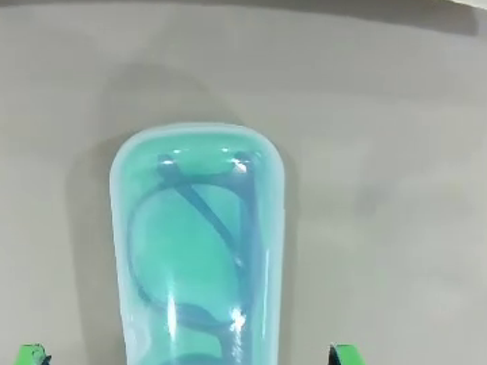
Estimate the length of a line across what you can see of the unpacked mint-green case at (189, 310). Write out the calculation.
Actual size ≈ 6.7 cm
Opposite edges: (121, 310), (279, 310)
Apparent size = 279 - 121 = 158 px
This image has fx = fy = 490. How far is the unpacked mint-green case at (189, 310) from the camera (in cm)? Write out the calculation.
Distance from the camera = focal length * actual size / apparent size = 490 * 6.7 / 158 = 20.8 cm
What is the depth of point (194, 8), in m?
0.166
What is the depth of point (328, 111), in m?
0.186
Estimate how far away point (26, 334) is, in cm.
19.8
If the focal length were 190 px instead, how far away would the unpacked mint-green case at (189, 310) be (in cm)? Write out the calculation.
Distance from the camera = focal length * actual size / apparent size = 190 * 6.7 / 158 = 8.1 cm
